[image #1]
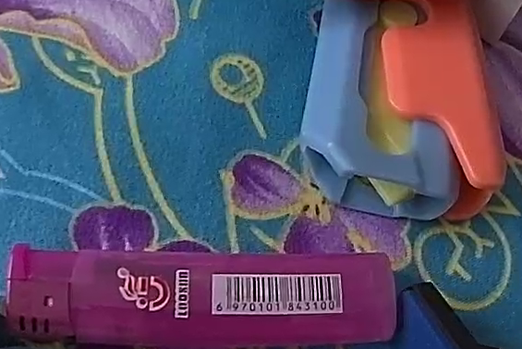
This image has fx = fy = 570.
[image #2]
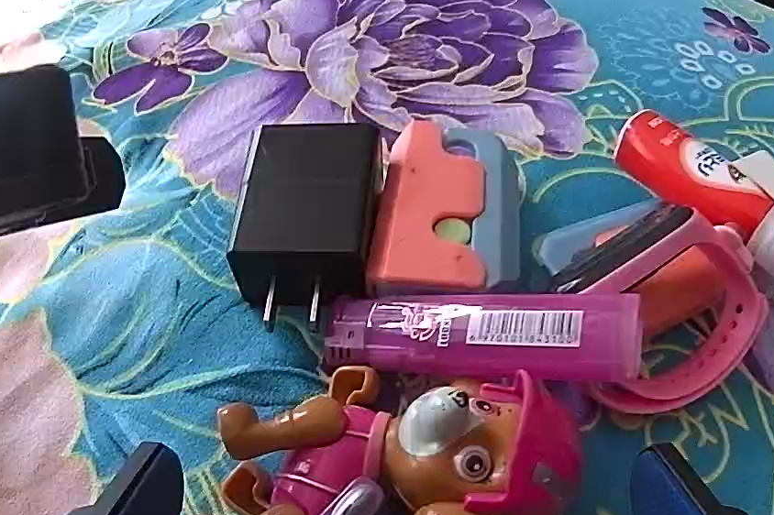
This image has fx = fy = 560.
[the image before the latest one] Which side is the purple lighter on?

left

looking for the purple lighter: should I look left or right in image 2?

right

